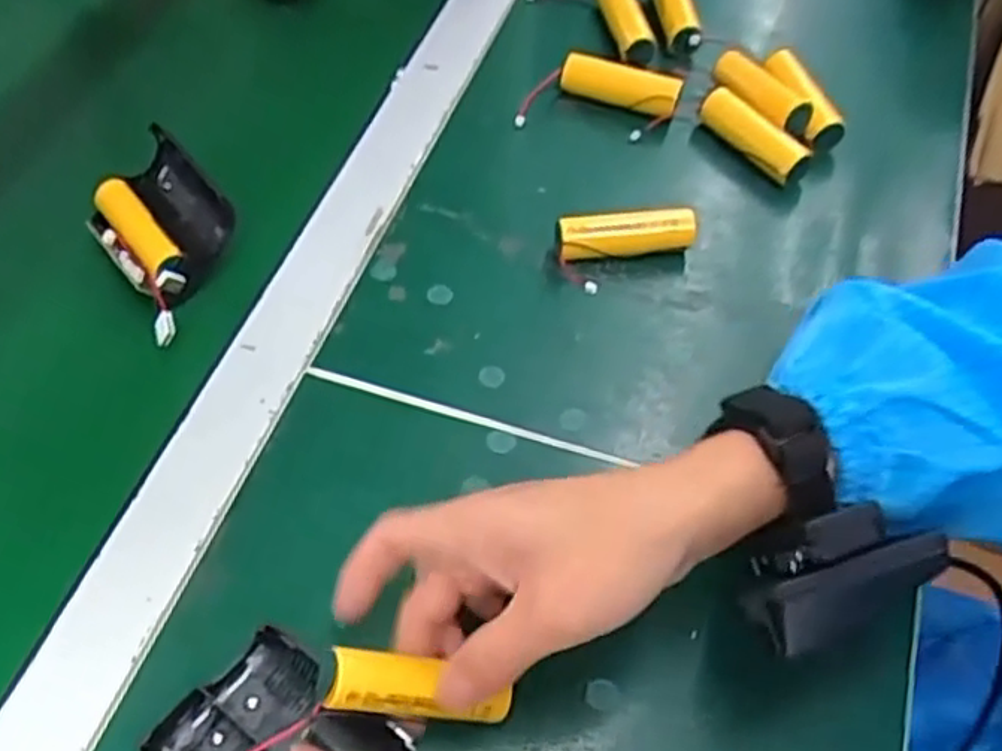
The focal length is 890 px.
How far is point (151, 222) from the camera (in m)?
0.442
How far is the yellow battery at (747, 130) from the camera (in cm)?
51.7
